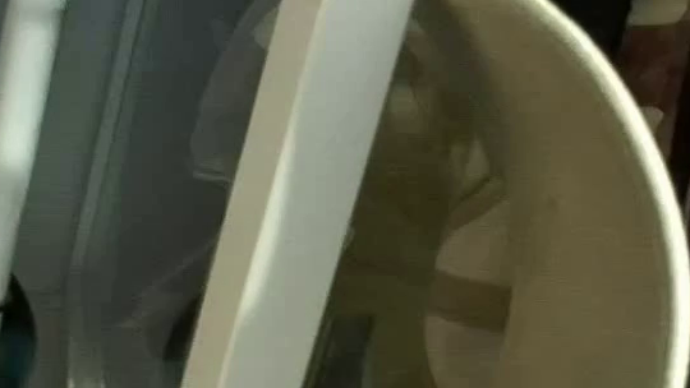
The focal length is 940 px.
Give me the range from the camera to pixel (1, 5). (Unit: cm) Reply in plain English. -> The z-distance from the camera to pixel (1, 5) is 71.5 cm.
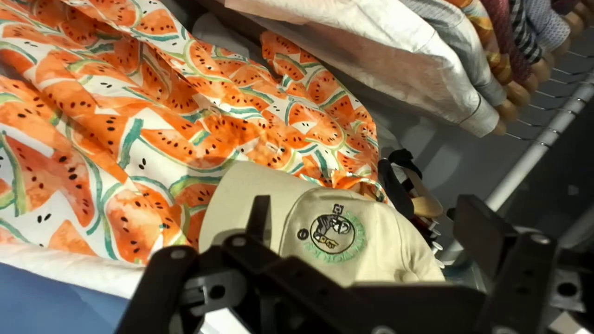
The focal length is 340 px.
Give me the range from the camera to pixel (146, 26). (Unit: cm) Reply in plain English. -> The z-distance from the camera to pixel (146, 26) is 48.9 cm.
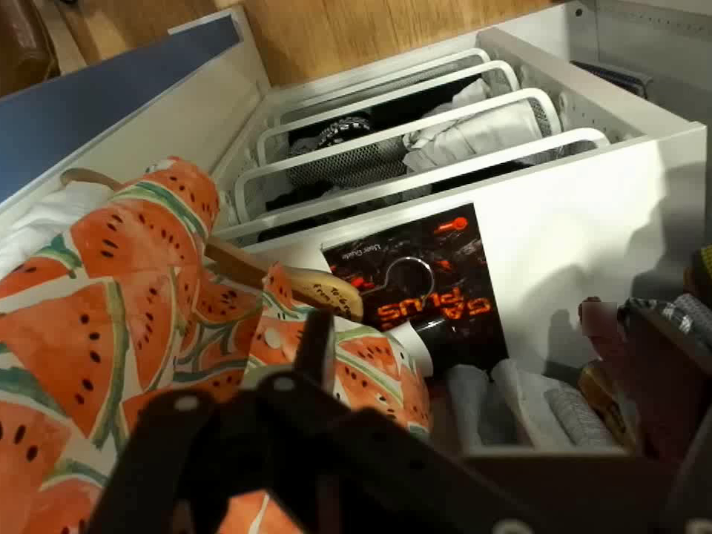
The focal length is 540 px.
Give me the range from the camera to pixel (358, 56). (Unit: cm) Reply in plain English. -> The z-distance from the camera to pixel (358, 56) is 108.0 cm.
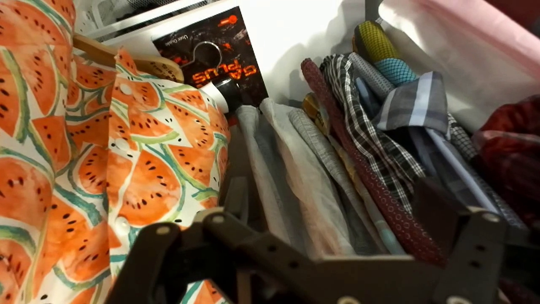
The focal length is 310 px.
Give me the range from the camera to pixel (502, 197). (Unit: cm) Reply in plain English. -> The z-distance from the camera to pixel (502, 197) is 25.6 cm.
